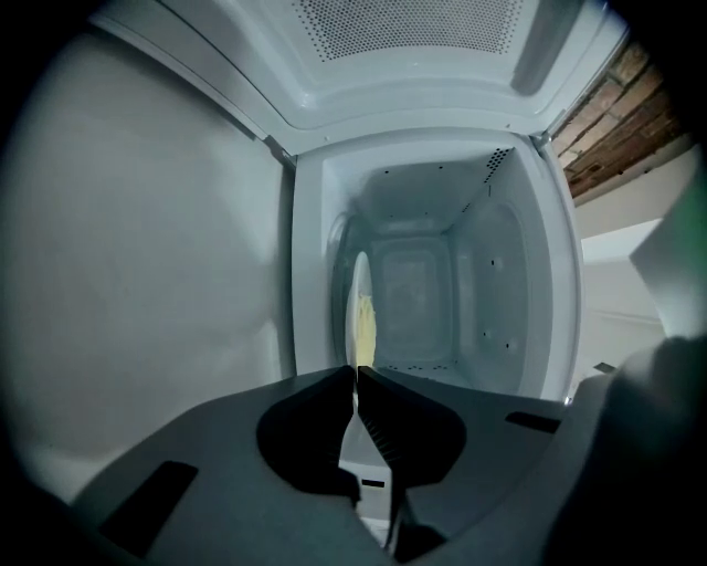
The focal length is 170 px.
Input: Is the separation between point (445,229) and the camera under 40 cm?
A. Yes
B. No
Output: A. Yes
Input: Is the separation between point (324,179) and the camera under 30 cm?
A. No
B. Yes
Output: B. Yes
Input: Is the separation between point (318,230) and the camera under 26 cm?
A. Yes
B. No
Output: A. Yes
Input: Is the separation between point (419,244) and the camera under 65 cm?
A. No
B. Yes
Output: B. Yes
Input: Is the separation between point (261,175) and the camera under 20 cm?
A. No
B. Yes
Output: B. Yes
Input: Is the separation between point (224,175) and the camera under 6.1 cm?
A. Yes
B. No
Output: B. No
